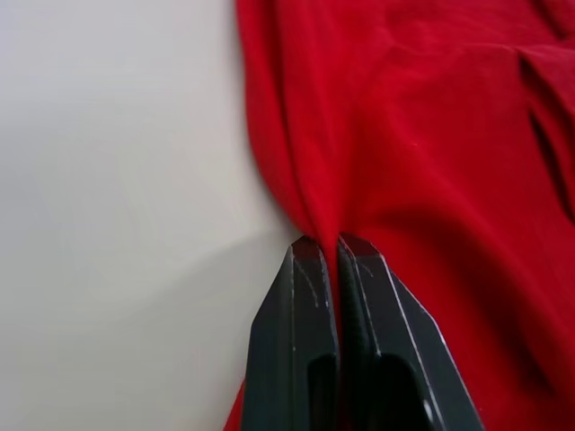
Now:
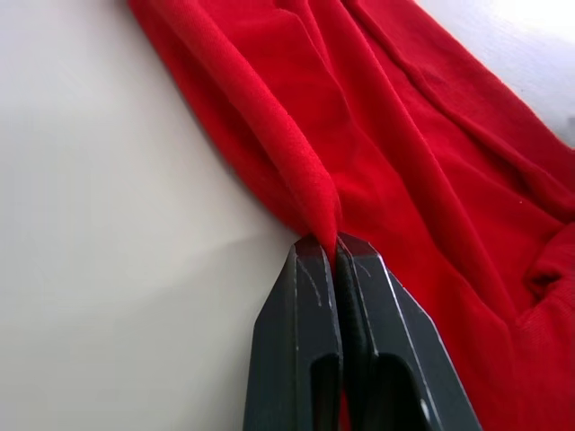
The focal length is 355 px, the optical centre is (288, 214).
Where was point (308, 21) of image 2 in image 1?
out of view
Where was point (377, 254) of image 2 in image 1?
on the gripper
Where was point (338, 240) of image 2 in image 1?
on the gripper
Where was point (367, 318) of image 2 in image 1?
on the gripper
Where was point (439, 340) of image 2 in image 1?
on the gripper
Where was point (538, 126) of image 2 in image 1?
out of view
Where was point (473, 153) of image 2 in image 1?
out of view
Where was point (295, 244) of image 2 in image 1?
on the gripper
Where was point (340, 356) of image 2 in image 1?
on the gripper
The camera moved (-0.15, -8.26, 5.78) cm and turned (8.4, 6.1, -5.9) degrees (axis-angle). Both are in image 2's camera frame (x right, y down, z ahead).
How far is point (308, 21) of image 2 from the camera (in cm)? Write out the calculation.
Same point in image 1: out of view, so can't triangulate
Estimated depth: about 14.9 cm
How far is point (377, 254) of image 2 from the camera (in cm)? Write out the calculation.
Same point in image 1: it moves with the camera, so can't triangulate
Estimated depth: about 7.4 cm
